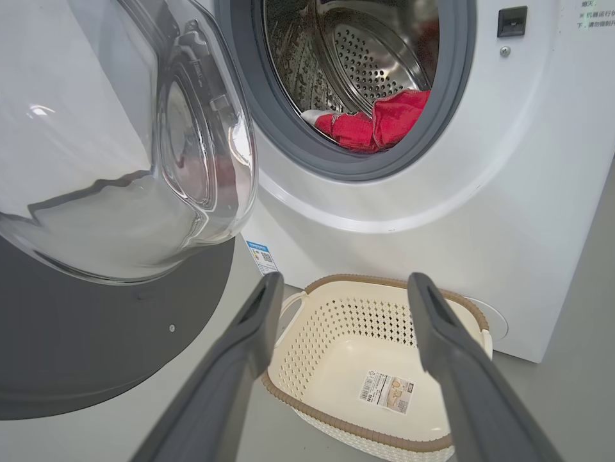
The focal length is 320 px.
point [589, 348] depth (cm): 46
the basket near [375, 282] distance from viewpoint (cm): 52
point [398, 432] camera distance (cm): 44
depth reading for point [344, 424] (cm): 35
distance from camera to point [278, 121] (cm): 54
